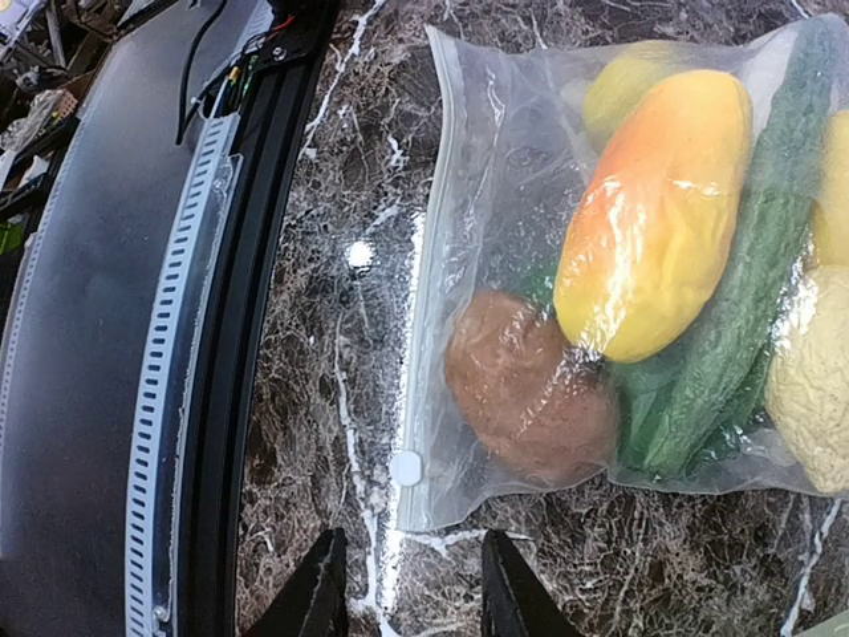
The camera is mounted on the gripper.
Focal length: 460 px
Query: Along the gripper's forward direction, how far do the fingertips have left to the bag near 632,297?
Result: 2.3 in.
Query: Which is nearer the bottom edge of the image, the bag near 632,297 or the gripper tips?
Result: The gripper tips.
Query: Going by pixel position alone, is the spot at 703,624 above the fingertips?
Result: No.
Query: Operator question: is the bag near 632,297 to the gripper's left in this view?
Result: No.
